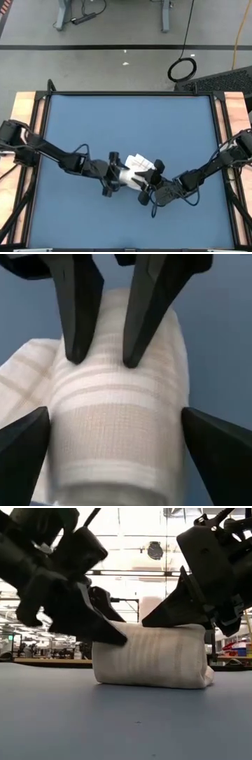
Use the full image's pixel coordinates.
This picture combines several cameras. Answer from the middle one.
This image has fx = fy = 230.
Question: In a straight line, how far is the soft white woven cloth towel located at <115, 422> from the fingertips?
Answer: Approximately 1.7 cm

